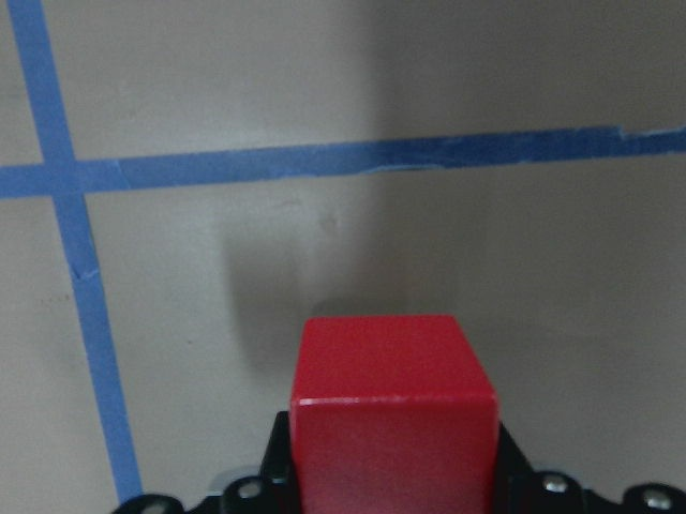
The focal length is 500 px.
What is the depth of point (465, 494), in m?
0.125
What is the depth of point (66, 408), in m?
0.182
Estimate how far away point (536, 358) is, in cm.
18.1
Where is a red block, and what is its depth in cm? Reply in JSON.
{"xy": [393, 404], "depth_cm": 11.9}
